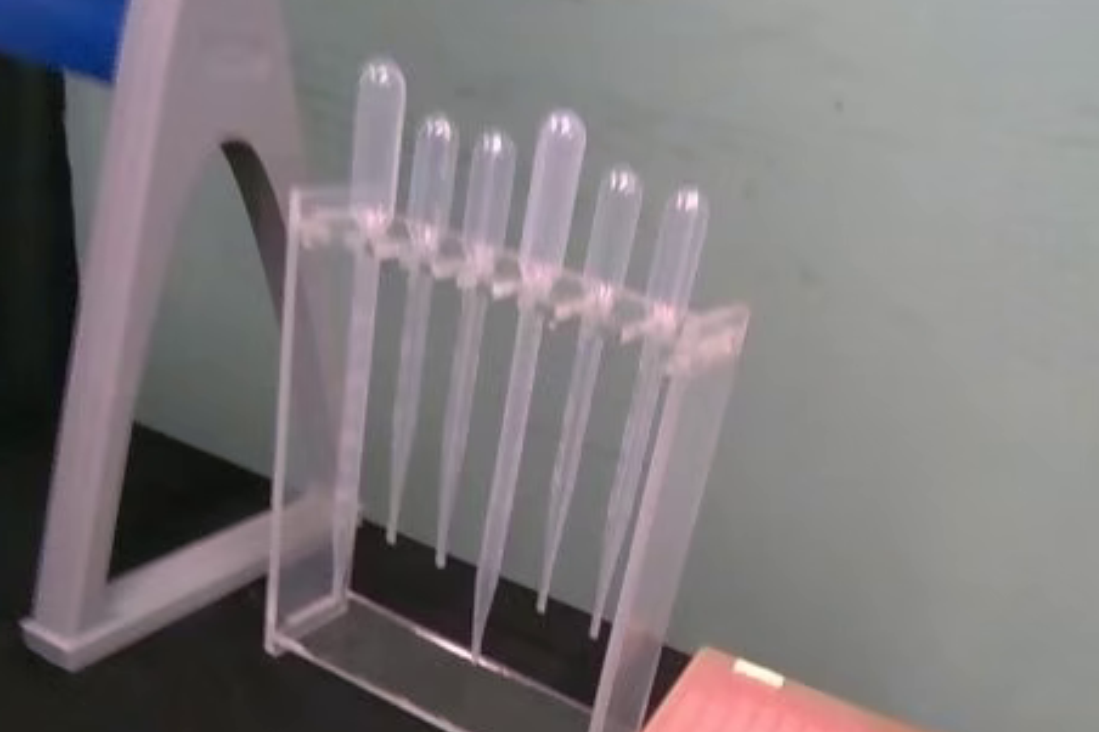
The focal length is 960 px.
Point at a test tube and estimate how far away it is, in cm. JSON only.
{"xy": [682, 229], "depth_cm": 29.0}
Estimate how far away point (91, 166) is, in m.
0.842
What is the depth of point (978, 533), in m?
0.697
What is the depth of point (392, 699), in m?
0.390
